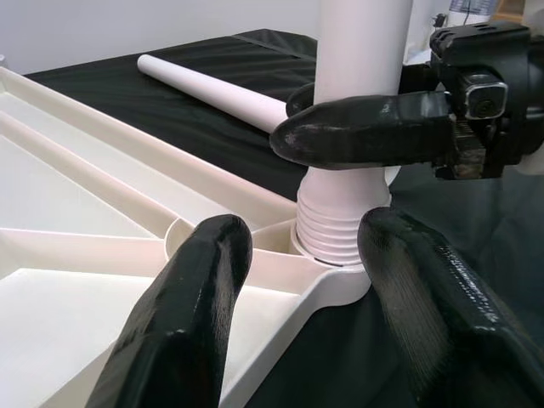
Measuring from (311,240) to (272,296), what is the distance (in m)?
0.046

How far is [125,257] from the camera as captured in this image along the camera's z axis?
20.3 cm

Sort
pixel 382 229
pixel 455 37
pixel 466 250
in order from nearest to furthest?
pixel 382 229 < pixel 455 37 < pixel 466 250

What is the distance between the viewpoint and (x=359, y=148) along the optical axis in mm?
133

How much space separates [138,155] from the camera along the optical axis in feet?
1.000

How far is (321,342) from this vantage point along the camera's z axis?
0.641ft

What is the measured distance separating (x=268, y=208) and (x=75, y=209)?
14.5cm

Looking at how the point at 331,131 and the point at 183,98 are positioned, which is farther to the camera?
the point at 183,98

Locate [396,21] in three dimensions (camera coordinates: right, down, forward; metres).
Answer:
(0.047, -0.070, 0.133)

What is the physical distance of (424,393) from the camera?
6.7 cm

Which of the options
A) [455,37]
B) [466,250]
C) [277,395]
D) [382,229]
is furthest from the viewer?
[466,250]

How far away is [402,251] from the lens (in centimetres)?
7.6

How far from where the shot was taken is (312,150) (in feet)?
0.469

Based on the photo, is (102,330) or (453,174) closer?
(453,174)

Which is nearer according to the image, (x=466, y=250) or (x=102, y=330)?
(x=102, y=330)

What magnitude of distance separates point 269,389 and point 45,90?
1.250ft

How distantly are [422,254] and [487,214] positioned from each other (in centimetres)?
27.7

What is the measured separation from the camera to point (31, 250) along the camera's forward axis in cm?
20.8

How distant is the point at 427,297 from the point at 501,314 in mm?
12

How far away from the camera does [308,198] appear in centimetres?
18.5

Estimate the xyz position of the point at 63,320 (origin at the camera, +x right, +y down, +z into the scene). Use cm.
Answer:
(-11.5, 6.4, 18.5)

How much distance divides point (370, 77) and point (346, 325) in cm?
13.9

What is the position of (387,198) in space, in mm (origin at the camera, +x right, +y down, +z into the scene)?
(60, -2, 186)
